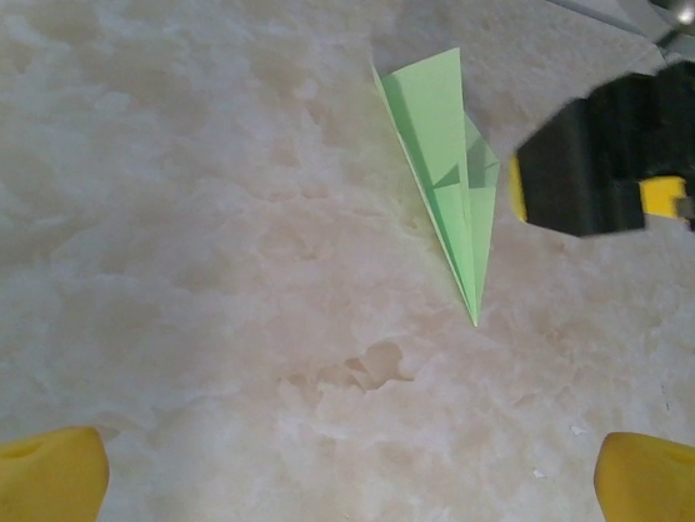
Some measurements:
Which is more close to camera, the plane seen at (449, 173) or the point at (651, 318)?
plane seen at (449, 173)
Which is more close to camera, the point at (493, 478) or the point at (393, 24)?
point at (493, 478)
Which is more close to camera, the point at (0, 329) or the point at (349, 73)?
point at (0, 329)
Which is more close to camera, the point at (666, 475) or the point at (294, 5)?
point at (666, 475)
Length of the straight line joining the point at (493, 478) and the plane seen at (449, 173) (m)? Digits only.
0.202
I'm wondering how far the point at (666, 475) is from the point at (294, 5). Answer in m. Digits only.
0.409
